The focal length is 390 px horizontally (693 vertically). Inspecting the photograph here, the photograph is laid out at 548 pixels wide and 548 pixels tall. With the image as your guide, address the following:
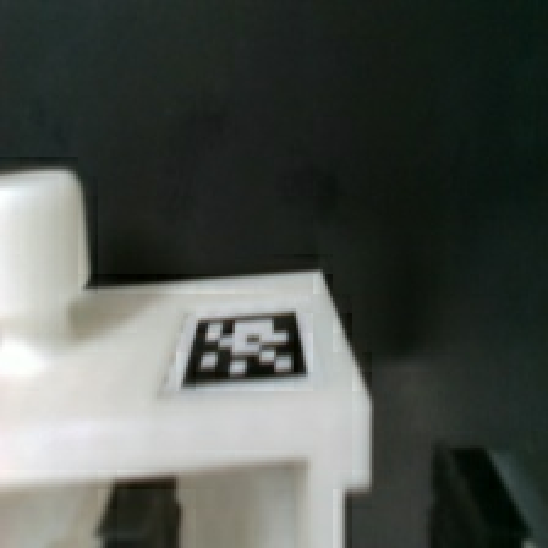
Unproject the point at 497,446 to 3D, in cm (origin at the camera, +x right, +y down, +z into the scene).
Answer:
(6.3, 2.8, 11.0)

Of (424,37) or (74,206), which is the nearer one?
(74,206)

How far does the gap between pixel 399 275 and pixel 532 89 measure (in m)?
0.040

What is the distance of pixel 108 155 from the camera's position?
0.091 m

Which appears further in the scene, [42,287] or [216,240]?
[216,240]

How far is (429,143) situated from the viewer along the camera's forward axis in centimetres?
9.5

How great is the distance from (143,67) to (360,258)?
0.191 ft

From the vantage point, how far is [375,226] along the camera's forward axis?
0.097 metres

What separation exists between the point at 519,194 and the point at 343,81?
0.048m

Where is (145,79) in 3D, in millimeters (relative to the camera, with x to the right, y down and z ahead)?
(-30, -24, 88)

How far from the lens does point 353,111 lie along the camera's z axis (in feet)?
0.303

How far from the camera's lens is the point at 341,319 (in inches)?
3.98

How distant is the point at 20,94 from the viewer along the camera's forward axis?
88mm

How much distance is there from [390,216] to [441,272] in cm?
1.7

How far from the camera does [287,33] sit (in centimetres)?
8.8

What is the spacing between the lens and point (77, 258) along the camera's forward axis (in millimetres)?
69

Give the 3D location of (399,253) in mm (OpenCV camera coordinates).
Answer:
(31, -2, 99)

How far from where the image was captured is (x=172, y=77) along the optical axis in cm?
8.9

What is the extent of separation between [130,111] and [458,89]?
0.254 feet

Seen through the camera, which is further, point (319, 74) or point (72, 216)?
point (319, 74)
